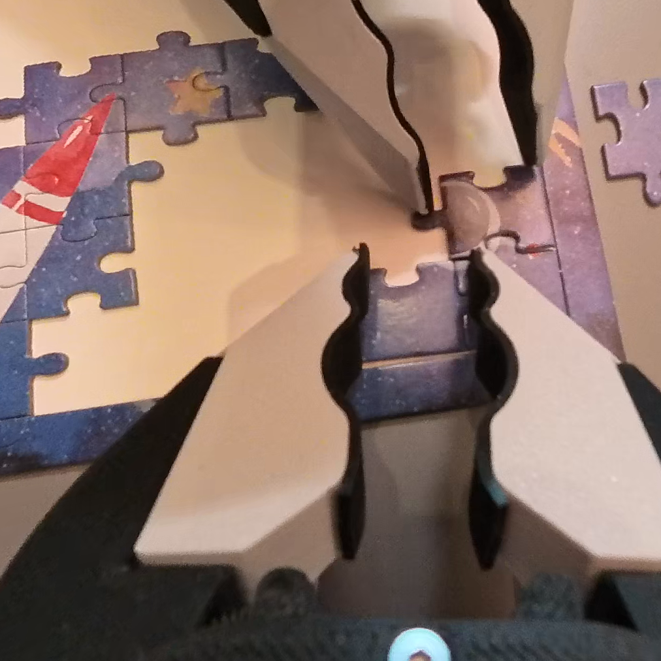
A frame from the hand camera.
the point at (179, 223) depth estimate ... 170 millimeters.
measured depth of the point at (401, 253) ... 158 millimeters.
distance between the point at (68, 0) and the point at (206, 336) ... 122 millimeters.
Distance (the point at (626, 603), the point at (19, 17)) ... 228 millimeters.
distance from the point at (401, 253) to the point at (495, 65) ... 70 millimeters.
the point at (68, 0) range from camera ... 184 millimeters.
